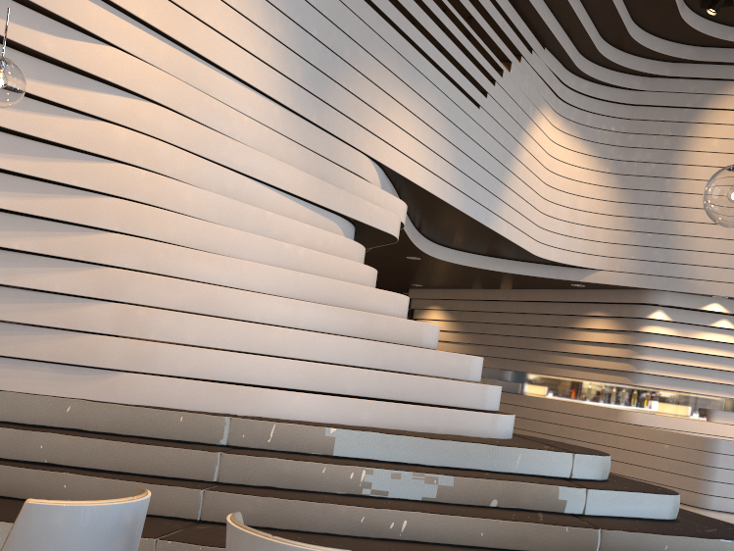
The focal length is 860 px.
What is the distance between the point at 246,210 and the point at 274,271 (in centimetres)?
42

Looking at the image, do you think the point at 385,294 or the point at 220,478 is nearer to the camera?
the point at 220,478

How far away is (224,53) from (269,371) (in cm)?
187

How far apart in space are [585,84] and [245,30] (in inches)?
280

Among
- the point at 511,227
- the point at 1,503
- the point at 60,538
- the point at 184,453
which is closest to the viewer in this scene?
the point at 60,538

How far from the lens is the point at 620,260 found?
1144 centimetres

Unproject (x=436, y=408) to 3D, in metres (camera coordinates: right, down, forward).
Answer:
(0.44, 0.83, 5.37)

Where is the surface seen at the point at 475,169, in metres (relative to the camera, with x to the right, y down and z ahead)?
(1.09, -1.05, 8.90)

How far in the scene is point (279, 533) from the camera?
168 inches

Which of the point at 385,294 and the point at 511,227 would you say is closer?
the point at 385,294

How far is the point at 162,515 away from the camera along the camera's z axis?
426cm

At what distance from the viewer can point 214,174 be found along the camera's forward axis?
5.16m

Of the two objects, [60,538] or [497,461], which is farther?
[497,461]

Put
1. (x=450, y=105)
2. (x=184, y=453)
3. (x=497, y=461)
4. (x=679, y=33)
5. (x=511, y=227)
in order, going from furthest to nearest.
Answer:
(x=679, y=33) → (x=511, y=227) → (x=450, y=105) → (x=497, y=461) → (x=184, y=453)

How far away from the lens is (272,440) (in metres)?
4.71

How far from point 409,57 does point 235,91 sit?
94.9 inches

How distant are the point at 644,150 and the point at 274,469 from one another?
853 cm

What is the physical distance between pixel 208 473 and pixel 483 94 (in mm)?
5764

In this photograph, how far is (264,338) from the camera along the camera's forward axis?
4.99m

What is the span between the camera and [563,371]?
12.9 m

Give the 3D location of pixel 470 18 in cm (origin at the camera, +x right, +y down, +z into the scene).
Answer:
(99, -243, 863)

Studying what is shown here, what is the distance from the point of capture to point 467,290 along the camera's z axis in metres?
14.6

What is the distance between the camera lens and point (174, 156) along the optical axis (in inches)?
191
